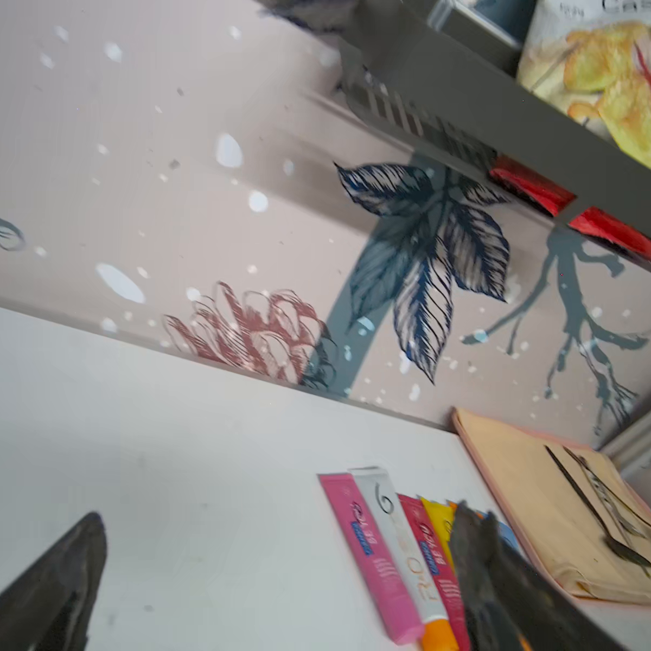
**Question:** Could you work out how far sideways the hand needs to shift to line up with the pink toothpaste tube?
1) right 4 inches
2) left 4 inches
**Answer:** 1

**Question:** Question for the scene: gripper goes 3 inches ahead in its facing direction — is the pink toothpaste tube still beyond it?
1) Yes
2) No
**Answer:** 1

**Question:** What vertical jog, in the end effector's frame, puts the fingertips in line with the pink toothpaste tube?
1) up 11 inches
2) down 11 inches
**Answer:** 2

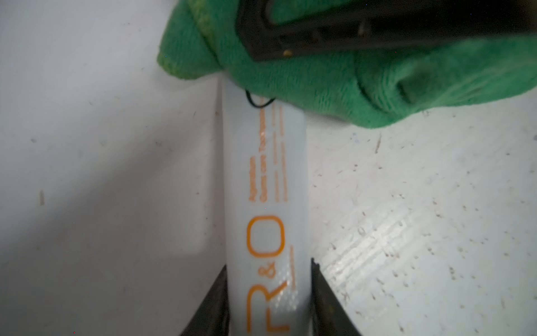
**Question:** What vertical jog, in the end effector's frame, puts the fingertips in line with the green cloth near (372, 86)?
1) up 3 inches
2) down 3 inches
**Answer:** 1

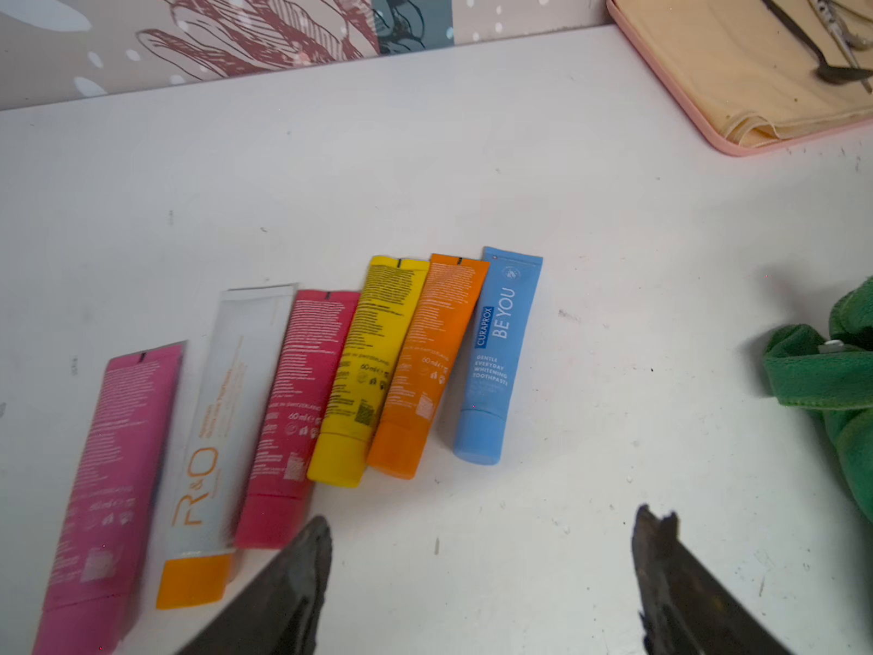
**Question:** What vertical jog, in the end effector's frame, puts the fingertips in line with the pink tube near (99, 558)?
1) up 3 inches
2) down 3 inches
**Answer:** 2

